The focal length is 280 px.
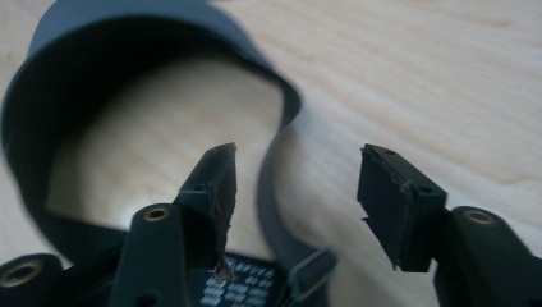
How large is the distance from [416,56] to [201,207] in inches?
6.73

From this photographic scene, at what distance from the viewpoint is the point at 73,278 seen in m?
0.058

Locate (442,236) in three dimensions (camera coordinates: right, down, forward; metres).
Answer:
(0.042, 0.020, 0.068)

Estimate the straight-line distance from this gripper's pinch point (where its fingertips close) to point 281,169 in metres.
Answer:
0.042

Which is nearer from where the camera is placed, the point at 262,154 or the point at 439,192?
the point at 439,192

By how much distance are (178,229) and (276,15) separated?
0.190 metres

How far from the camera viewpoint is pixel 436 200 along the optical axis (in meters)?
0.068

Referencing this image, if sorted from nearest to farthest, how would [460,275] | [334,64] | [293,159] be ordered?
[460,275], [293,159], [334,64]

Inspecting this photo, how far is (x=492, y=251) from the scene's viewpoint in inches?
2.17

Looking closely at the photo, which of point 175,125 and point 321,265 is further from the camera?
point 175,125

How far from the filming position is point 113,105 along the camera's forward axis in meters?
0.186

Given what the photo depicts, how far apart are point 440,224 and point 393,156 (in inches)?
1.03

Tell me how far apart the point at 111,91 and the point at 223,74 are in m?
0.079

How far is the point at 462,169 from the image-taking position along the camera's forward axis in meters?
0.143

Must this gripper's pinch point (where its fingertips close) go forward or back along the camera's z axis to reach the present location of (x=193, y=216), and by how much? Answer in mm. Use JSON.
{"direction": "back", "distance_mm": 40}

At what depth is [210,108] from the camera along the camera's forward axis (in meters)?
0.177

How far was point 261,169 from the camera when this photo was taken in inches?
6.10

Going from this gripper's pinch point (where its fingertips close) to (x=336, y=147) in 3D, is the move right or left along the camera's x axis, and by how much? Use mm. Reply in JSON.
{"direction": "right", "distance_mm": 28}

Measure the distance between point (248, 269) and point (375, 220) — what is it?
5.4 cm

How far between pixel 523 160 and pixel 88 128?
252mm

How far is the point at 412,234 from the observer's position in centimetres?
7.2

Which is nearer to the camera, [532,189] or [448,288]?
[448,288]

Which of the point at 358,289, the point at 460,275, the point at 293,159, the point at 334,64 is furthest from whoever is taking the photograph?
the point at 334,64

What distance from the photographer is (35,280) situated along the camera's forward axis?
5.1 cm

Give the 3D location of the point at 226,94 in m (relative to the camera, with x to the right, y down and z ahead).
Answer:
(-0.028, -0.038, 0.181)

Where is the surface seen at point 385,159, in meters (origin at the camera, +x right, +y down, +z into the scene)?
(0.036, 0.002, 0.087)

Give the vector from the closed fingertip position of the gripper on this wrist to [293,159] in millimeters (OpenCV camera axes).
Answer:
(4, -3, 44)
